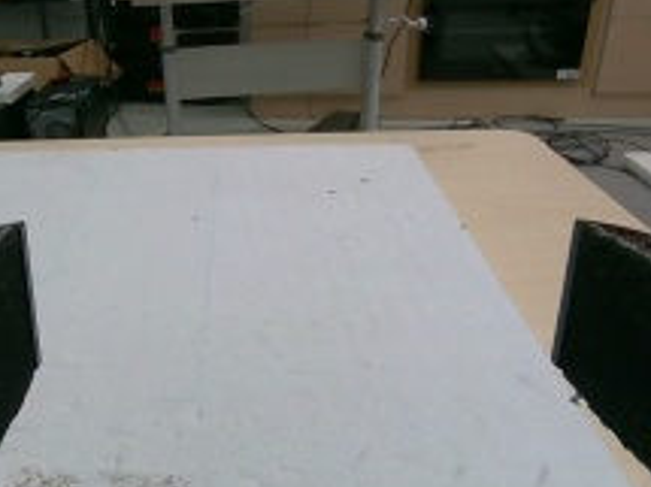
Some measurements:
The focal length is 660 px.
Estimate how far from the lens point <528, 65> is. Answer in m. 2.758
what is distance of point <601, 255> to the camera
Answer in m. 0.101
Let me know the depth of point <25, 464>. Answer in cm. 19.4
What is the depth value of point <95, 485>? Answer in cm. 18.9
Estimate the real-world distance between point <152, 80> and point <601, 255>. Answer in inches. 112.6
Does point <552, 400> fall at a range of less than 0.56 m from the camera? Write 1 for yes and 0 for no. 1
